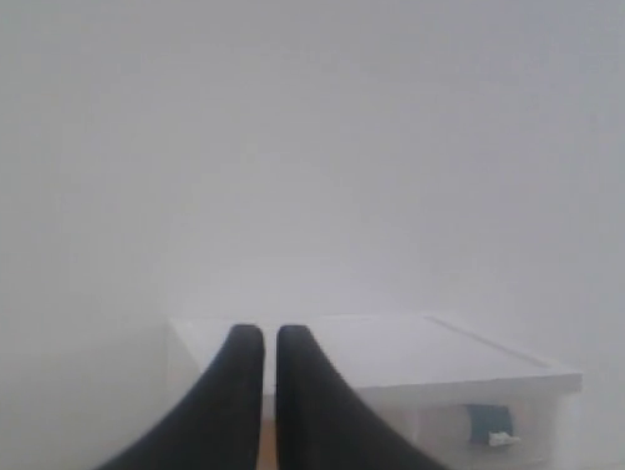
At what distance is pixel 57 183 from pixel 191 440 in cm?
60.8

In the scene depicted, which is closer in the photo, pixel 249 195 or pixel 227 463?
pixel 227 463

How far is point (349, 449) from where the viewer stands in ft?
0.237

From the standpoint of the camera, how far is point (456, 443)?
21.73 inches

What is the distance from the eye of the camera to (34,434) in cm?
64.9

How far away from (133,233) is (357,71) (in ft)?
1.035

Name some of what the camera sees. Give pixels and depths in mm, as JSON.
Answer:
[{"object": "cabinet", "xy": [417, 353], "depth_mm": 611}]

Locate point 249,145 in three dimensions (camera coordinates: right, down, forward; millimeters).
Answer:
(-71, -101, 684)

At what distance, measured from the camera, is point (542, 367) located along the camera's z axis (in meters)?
0.584

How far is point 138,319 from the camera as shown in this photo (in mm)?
667

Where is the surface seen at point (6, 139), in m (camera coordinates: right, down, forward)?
(-0.306, -0.096, 0.600)

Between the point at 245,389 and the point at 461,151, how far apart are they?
2.407 ft

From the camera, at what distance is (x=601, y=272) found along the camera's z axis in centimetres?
89.2

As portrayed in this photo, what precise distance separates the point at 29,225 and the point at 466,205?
0.521m

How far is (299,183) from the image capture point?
71.1 cm

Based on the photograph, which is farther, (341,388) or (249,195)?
(249,195)

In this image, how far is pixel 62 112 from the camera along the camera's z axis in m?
0.613

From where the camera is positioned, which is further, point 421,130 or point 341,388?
point 421,130
